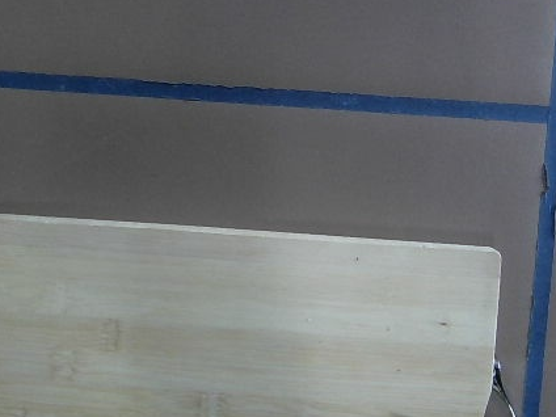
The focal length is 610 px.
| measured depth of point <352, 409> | 35 cm |
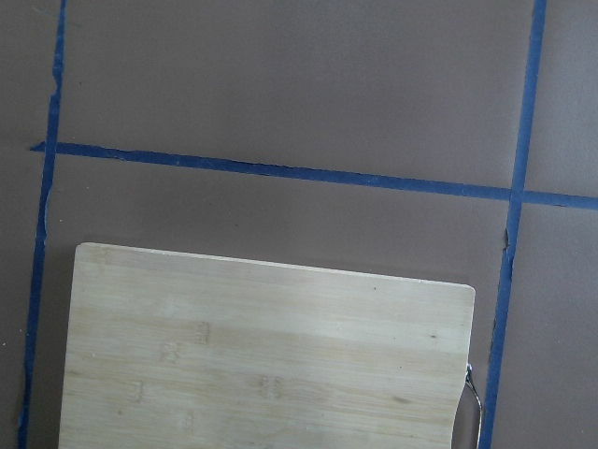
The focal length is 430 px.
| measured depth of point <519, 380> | 37 cm |
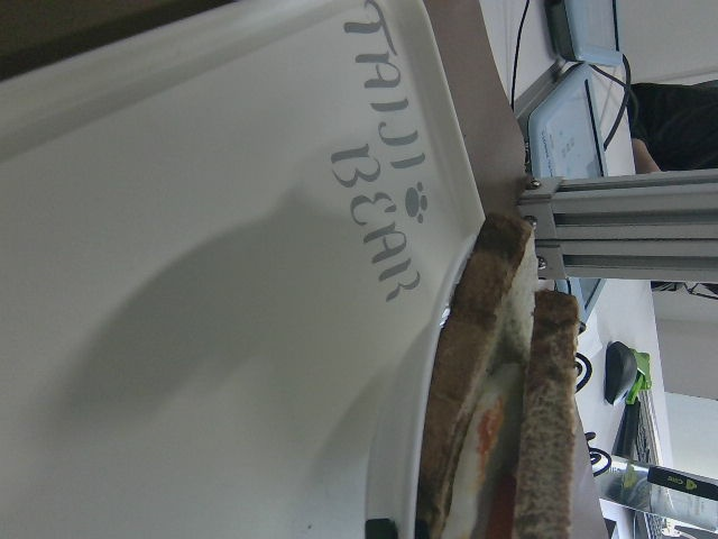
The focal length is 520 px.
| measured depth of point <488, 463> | 14 cm |
